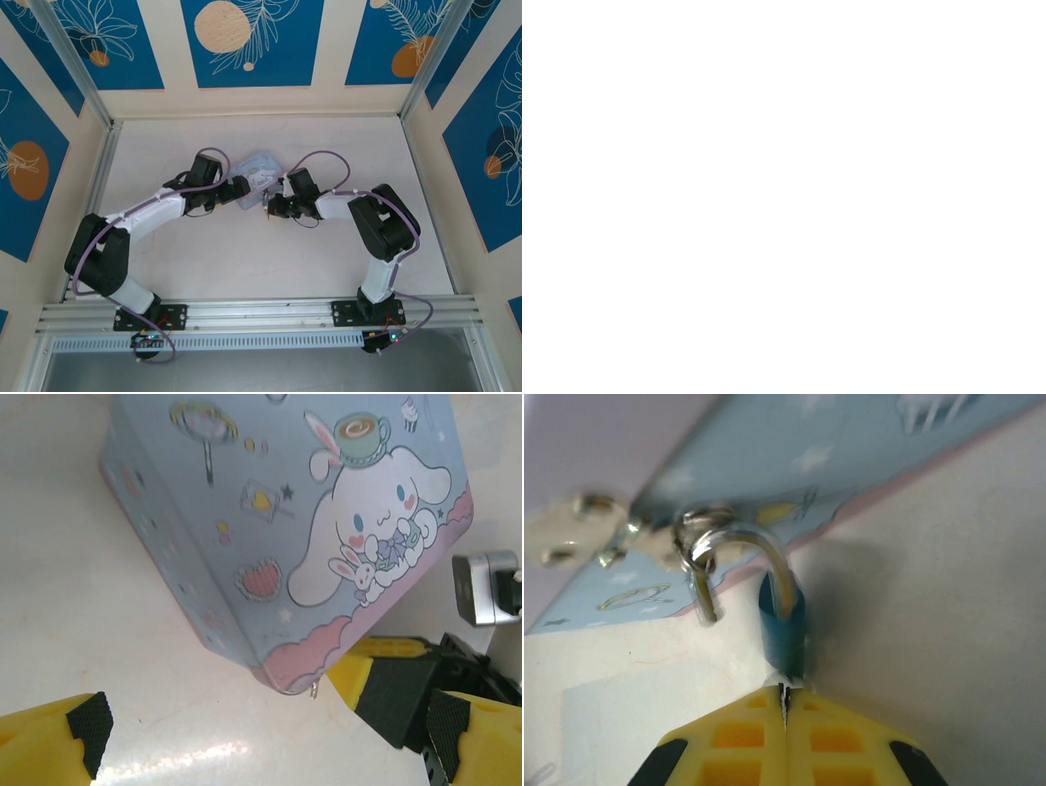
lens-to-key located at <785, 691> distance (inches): 3
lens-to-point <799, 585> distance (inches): 4
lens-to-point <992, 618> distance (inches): 3
